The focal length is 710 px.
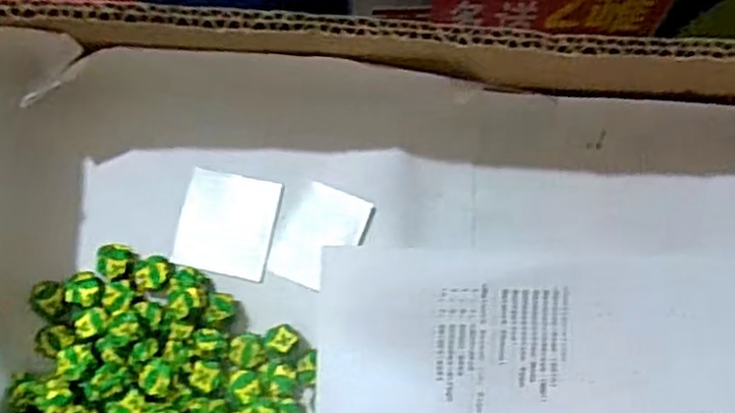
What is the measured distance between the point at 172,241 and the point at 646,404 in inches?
7.01

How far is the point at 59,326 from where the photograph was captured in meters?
0.250

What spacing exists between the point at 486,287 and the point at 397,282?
3.2 cm

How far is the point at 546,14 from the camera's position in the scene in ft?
1.922

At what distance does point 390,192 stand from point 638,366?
0.352 feet

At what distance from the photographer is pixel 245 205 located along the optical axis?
10.12 inches

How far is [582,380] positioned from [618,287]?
35 mm

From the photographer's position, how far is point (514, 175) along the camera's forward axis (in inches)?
10.41

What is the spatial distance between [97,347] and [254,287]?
5.8 cm

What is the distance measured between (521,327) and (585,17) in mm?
413

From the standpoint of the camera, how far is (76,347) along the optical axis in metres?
0.242

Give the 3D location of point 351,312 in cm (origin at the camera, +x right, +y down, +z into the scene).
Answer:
(-0.6, 3.6, 24.2)

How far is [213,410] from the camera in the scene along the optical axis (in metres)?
0.238

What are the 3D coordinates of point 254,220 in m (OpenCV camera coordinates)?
(-0.041, 0.005, 0.257)

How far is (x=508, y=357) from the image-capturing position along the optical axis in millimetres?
251

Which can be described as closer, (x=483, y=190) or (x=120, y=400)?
(x=120, y=400)

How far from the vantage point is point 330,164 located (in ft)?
0.847

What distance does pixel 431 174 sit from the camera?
261 mm

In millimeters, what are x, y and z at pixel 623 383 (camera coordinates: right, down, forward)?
(91, 62, 252)
